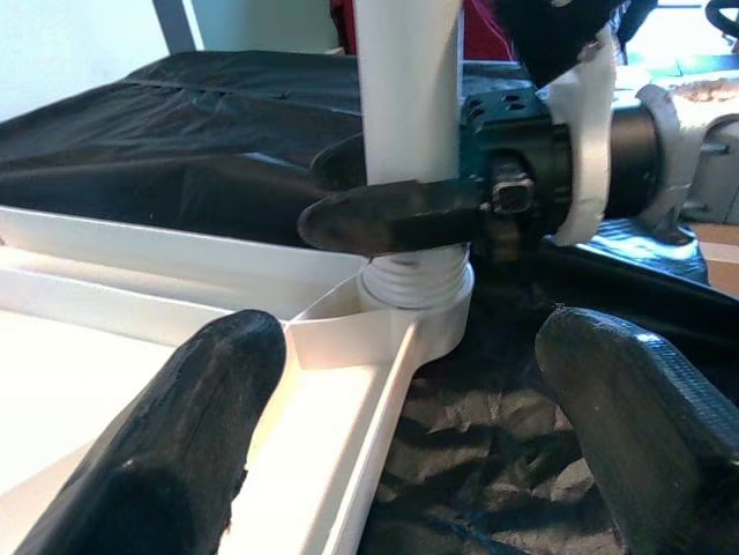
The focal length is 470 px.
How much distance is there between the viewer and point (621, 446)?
75mm

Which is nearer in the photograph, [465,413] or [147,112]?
[465,413]

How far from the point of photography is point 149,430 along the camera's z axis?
6.1cm

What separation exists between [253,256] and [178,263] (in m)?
0.046

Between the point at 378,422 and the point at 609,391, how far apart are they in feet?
0.281

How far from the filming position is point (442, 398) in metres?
0.192

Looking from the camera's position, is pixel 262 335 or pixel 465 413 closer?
pixel 262 335

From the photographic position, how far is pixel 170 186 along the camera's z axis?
282 millimetres

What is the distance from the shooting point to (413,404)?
19.2cm

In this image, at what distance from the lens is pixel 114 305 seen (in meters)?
0.217

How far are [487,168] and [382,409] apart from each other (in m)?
0.087

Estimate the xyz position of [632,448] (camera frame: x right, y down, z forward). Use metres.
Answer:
(0.040, 0.026, 0.072)

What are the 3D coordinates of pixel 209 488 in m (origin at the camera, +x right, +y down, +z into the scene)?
(-0.024, 0.030, 0.067)

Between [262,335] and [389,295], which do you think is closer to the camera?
[262,335]

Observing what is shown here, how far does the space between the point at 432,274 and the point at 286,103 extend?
1.059ft

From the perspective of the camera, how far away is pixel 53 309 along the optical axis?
0.232 meters

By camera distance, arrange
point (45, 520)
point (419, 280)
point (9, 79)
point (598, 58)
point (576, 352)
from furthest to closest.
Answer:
1. point (9, 79)
2. point (419, 280)
3. point (598, 58)
4. point (576, 352)
5. point (45, 520)

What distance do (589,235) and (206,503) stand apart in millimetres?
146

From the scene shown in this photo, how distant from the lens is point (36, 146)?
1.205 ft

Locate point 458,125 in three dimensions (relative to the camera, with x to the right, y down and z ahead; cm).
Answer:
(2.9, -5.3, 16.1)

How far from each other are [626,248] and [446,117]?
0.159 m

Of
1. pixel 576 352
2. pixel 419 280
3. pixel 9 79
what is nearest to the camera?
pixel 576 352

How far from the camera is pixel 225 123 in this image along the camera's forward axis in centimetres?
42.0
